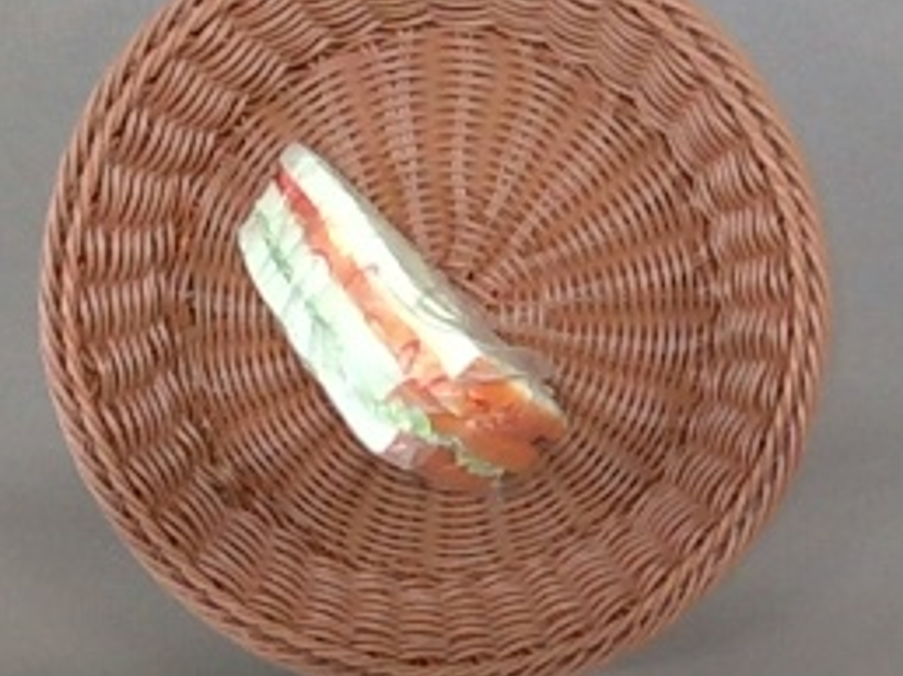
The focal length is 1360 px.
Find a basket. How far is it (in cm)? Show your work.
Position in the image: (516, 89)
Edge pixels: (43, 297), (827, 297)
Size in pixels = 827 - 43 = 784 px
Physical size ~ 29.1 cm
Depth = focal length * physical size / size in pixels = 1360 * 29.1 / 784 = 50.5 cm
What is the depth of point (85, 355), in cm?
51.3
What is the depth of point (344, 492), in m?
0.56
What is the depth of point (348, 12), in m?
0.51
